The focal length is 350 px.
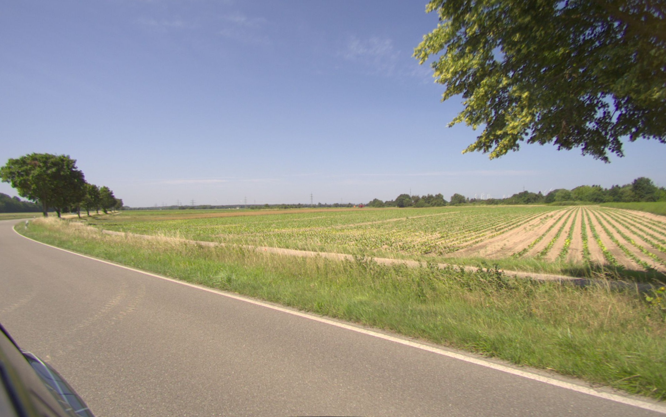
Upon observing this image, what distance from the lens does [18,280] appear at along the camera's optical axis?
804 centimetres

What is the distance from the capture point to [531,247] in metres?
18.7

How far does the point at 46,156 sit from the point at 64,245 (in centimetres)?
5126

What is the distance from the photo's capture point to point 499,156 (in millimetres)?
5873

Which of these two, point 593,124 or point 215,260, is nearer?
point 593,124

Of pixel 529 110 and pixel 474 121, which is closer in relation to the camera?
pixel 529 110

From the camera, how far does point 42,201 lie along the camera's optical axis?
170 ft

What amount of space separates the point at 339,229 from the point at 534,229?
20.2 m

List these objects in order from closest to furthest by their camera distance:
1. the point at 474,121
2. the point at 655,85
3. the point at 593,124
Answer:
the point at 655,85, the point at 474,121, the point at 593,124

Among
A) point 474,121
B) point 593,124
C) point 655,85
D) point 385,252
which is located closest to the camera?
point 655,85

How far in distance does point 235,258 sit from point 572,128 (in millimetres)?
8596

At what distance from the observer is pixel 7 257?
498 inches

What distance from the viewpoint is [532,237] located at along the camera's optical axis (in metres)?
25.5

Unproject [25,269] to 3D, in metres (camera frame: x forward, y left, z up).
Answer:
(9.72, 8.48, -1.70)

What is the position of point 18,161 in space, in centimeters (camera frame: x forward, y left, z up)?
(4986, 4458, 638)

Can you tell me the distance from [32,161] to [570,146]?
6536cm

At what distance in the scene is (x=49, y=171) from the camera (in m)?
50.6

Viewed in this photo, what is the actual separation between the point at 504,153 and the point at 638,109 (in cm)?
320

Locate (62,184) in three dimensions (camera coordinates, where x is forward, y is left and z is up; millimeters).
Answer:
(51347, 39353, 3322)

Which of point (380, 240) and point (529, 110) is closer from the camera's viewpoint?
point (529, 110)

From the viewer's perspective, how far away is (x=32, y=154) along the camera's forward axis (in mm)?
51911

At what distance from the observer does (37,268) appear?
991 cm

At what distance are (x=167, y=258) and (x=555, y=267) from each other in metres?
11.7
